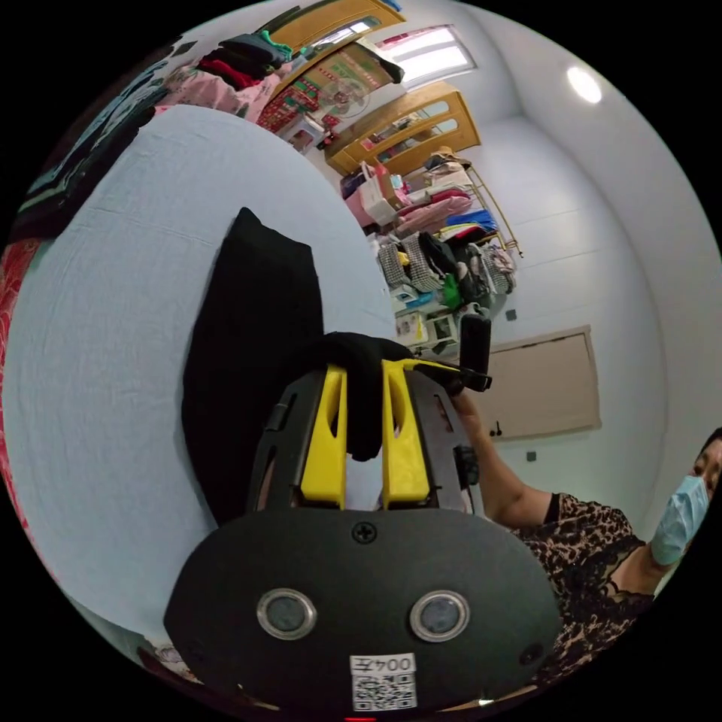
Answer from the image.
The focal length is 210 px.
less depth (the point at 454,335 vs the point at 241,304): The point at 241,304
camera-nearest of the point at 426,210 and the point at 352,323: The point at 352,323
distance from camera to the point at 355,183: 1.71 meters
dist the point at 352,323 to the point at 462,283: 1.35 meters
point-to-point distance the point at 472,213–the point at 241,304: 2.04 meters
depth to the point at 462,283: 1.46 meters
